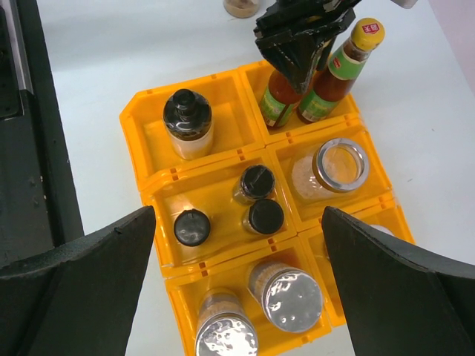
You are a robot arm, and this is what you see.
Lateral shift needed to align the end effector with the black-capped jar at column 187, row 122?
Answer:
Left 60 mm
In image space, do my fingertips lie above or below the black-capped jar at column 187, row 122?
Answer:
Below
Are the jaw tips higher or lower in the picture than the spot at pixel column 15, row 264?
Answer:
Higher
